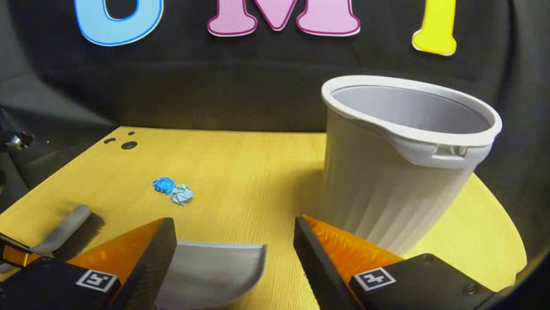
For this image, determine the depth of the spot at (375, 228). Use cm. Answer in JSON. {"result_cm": 27.6}
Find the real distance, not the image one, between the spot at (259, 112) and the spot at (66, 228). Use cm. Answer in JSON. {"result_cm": 58.1}
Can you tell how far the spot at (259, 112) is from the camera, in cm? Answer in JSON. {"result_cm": 68.0}
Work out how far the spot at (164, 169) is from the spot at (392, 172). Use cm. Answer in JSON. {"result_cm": 51.0}
